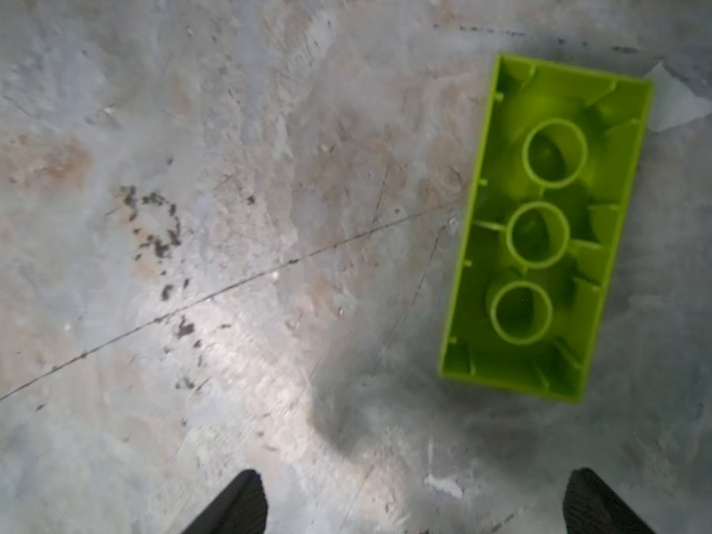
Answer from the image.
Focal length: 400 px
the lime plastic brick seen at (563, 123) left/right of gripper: right
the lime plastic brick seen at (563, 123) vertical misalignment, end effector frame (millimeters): up: 75
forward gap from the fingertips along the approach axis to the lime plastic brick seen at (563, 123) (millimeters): 24
